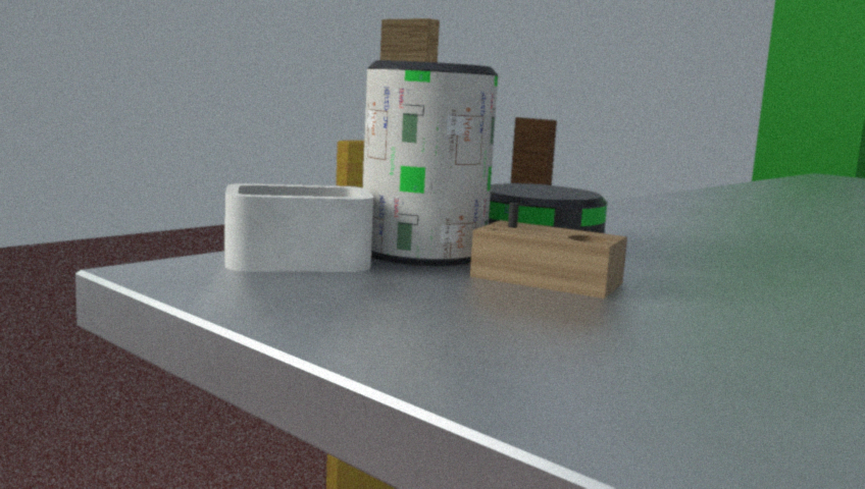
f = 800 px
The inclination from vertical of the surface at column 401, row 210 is 0 degrees.
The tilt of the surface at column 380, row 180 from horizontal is 90 degrees.
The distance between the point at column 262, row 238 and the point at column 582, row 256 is 161 mm.
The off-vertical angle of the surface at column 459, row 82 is 0 degrees.
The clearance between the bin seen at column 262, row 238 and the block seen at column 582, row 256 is 54 mm.
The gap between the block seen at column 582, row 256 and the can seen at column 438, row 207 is 9 mm.
